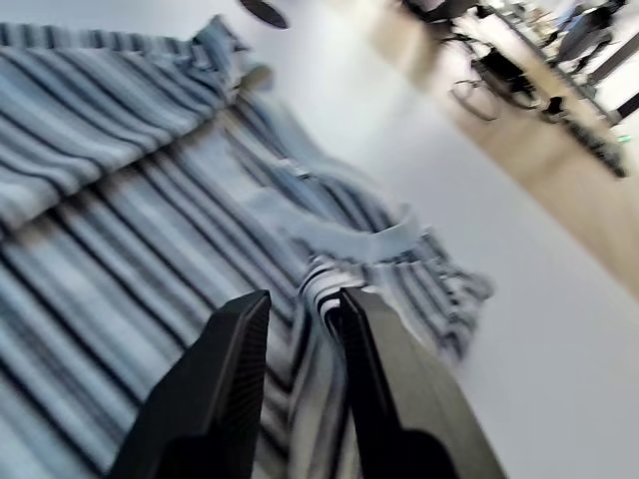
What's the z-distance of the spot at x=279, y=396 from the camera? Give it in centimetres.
roughly 10.5 centimetres
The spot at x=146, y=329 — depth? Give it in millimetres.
roughly 105 millimetres
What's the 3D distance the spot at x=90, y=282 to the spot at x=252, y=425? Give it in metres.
roughly 0.078 metres
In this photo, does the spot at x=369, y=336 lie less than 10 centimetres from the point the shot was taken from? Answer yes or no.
yes
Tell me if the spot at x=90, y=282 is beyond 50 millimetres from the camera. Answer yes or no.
yes
